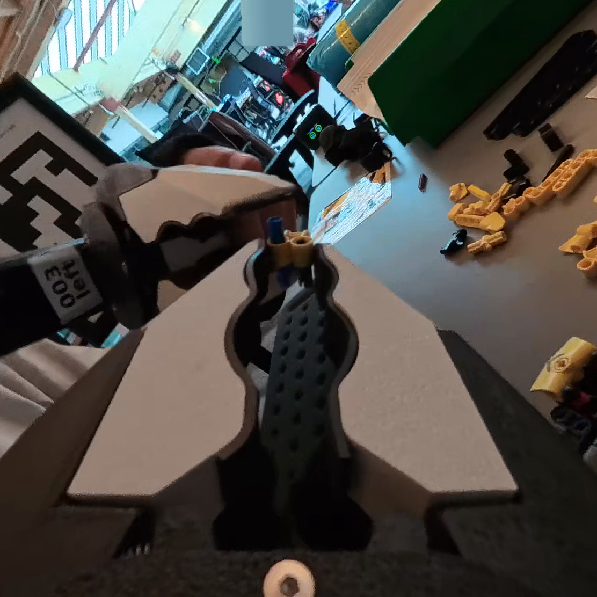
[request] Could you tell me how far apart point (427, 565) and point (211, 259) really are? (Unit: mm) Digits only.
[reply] 192
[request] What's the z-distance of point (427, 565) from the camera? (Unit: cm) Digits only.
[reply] 5.2
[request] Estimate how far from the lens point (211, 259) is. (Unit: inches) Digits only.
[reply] 8.9
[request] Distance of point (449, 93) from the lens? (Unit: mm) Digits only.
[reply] 414
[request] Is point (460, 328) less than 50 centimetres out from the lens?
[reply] yes
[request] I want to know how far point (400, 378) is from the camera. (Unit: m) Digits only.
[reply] 0.083
